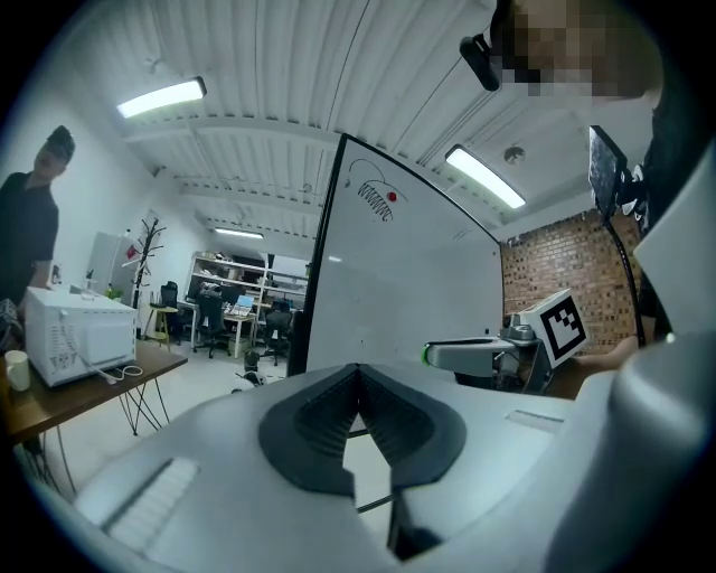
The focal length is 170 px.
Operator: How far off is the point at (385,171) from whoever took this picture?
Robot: About 50.5 centimeters.
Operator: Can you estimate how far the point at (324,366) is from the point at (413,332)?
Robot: I get 27.8 centimeters.
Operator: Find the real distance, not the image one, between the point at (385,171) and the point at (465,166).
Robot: Approximately 127.3 centimeters.
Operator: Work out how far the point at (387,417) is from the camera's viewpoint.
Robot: I'd say 7.1 centimeters.
